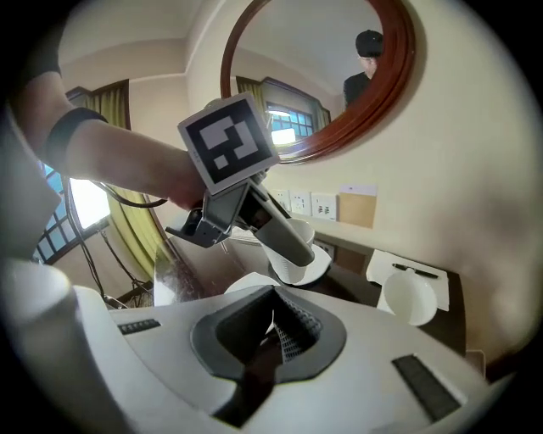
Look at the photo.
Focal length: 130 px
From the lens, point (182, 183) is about 11.8 centimetres away.
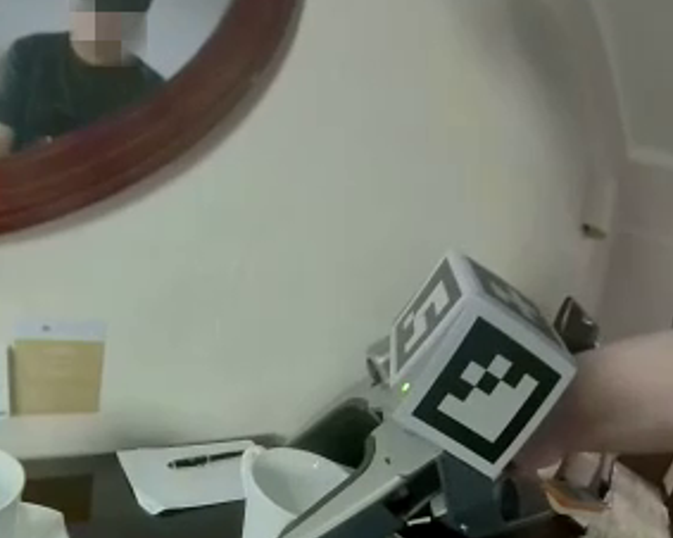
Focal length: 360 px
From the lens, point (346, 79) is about 55.2 centimetres away.
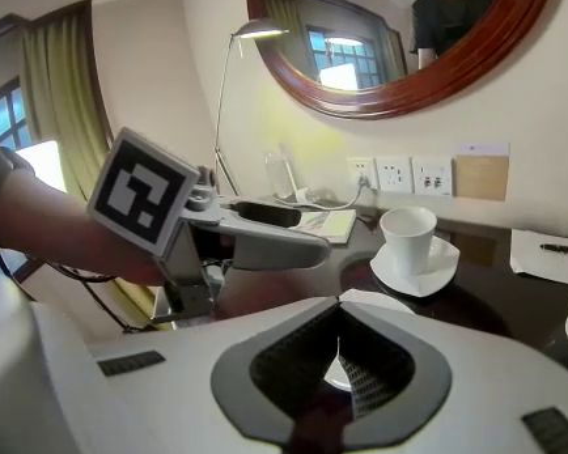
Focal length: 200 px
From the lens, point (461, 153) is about 25.3 centimetres away.
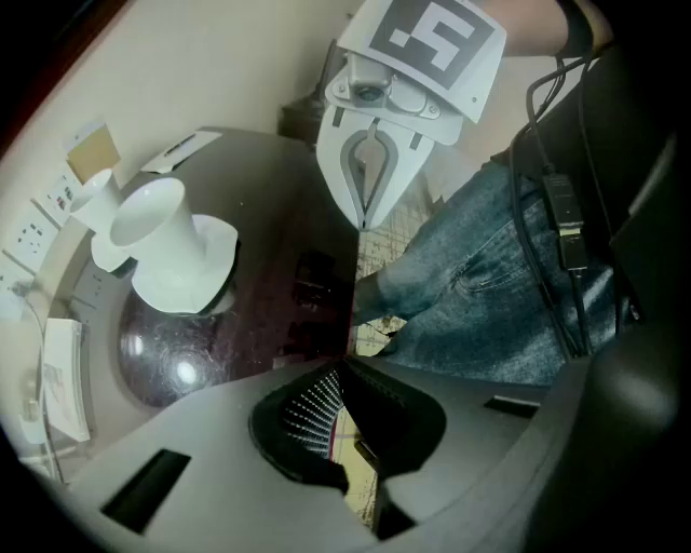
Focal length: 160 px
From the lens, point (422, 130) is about 8.7 centimetres away.
